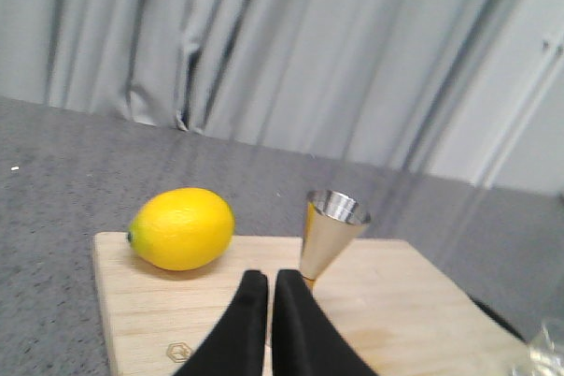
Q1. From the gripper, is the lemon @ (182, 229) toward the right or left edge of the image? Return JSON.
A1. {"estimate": "left"}

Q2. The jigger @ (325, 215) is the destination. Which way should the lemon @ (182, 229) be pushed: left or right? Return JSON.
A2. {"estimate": "right"}

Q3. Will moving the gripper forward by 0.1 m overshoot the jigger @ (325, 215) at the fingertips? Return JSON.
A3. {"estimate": false}

